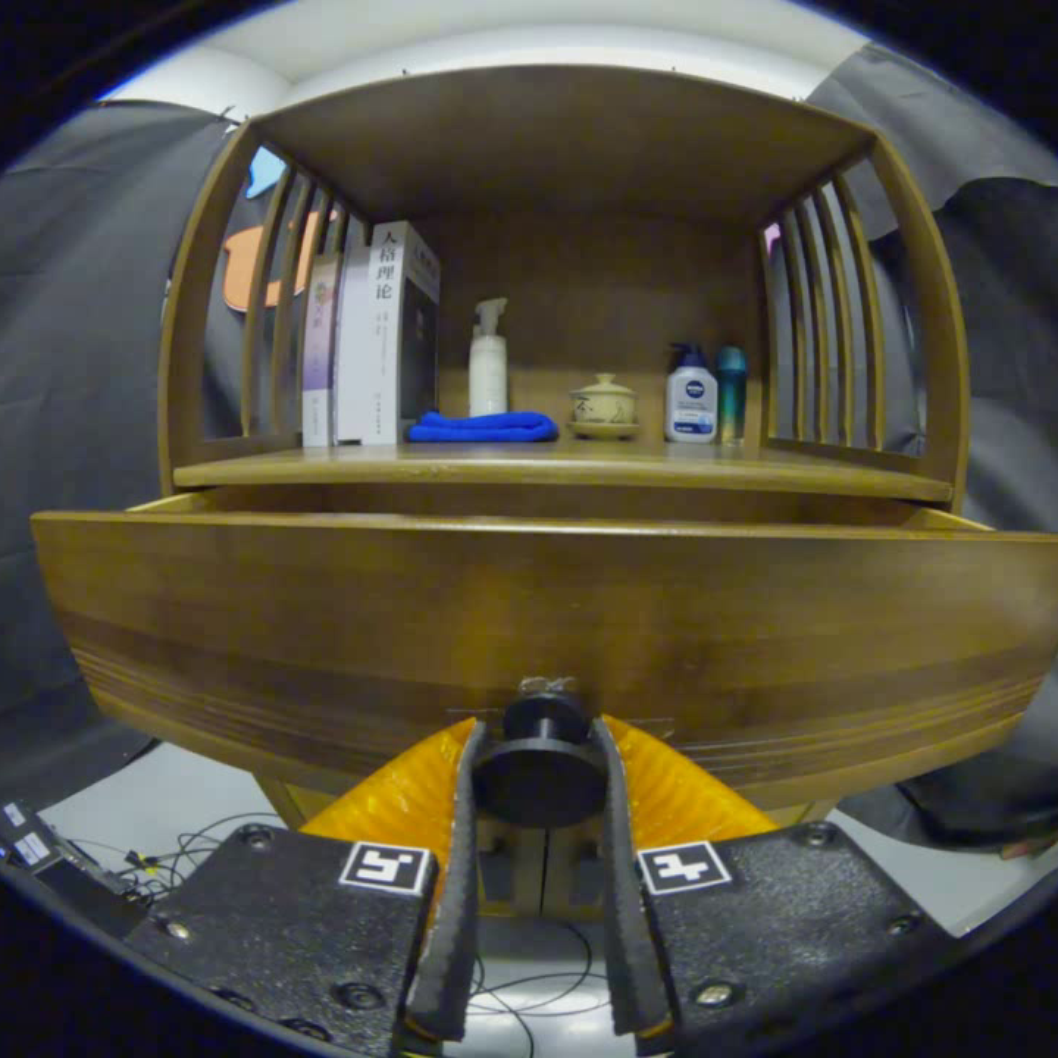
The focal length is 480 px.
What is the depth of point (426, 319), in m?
0.495
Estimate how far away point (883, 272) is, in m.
0.676
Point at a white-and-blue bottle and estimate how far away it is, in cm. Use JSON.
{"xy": [692, 384], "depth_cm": 52.9}
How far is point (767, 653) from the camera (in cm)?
13.4
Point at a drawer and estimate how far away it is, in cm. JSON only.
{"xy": [817, 634], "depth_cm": 13.3}
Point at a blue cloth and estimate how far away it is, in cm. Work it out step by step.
Position in the image: (516, 423)
Edge pixels: (412, 426), (556, 426)
Apparent size = 556 - 412 = 144 px
Actual size ≈ 14.1 cm
Depth = focal length · actual size / apparent size = 480 · 14.1 / 144 = 47.0 cm
